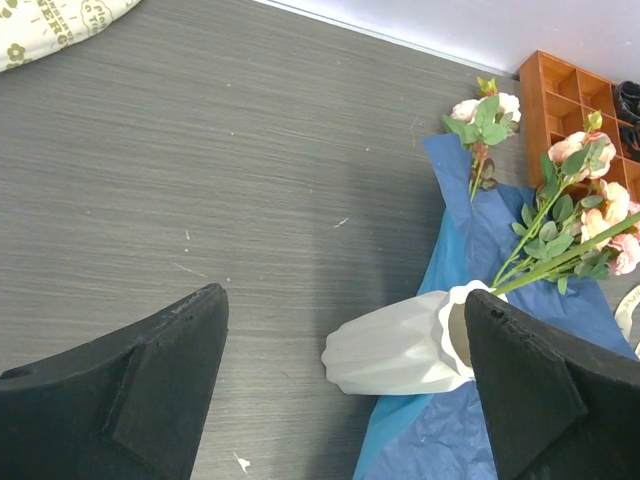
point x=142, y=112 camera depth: 52 cm
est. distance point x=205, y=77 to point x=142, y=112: 9 cm
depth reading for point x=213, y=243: 50 cm
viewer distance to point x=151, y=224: 48 cm
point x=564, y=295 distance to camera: 63 cm
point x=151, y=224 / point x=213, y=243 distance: 7 cm
